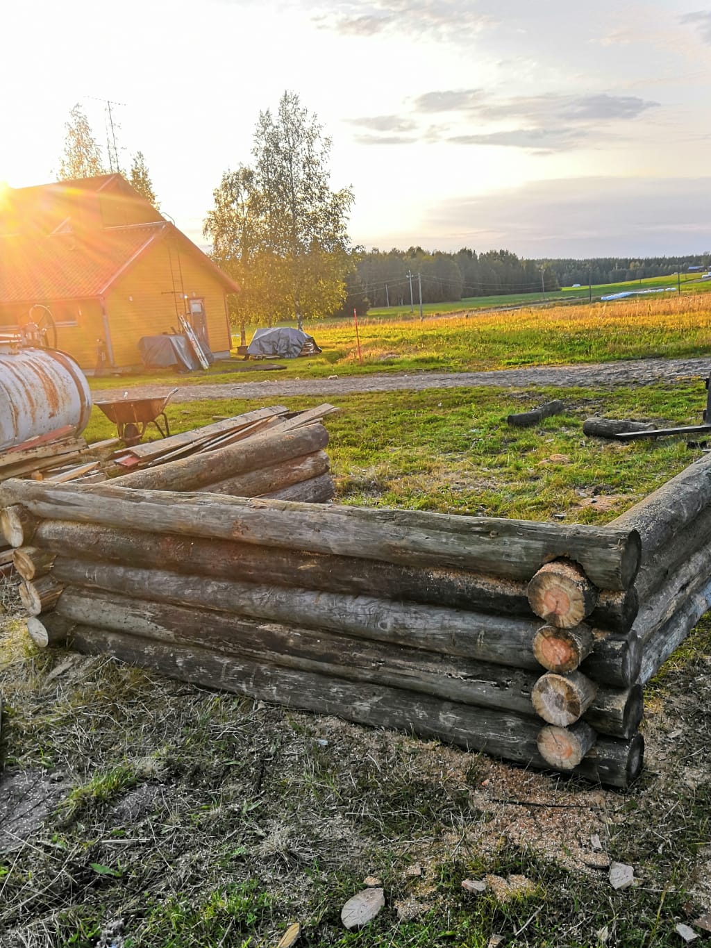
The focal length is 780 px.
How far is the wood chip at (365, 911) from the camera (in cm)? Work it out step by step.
Edge pixels: (341, 921), (383, 891)
True span ≈ 19.6 cm
Span in pixels = sqrt((383 - 341)^2 + (921 - 891)^2) = 52 px
Distance from the camera = focal length * true span / span in pixels = 780 * 19.6 / 52 = 294.0 cm
